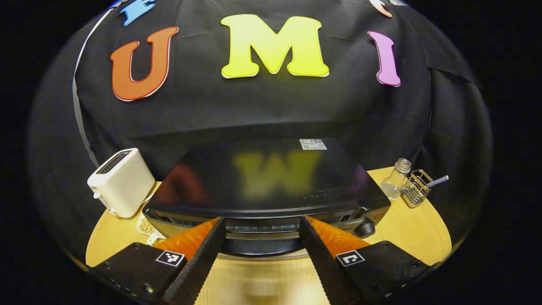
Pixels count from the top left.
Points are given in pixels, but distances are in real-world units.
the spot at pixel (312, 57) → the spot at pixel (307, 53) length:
2.2 cm.
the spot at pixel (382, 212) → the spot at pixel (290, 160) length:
16.3 cm.
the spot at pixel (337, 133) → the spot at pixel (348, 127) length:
4.9 cm.
